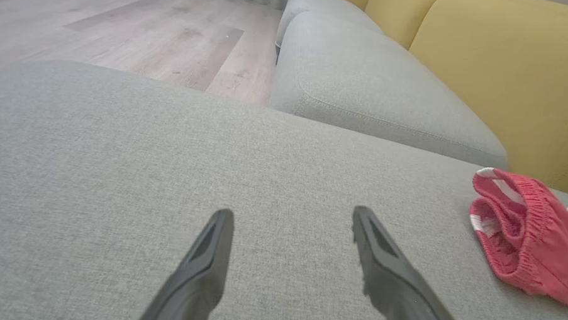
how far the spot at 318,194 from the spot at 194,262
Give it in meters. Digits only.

0.214

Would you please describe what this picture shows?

A gripper is over a grey sofa with yellow back cushions, with a bunched-up red and white fabric item on the right and a light wood-look floor in the background.

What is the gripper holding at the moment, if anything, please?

Nothing at all

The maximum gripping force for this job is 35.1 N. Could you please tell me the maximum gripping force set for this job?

The maximum gripping force is 35.1 N.

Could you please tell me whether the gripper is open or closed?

The gripper is open.

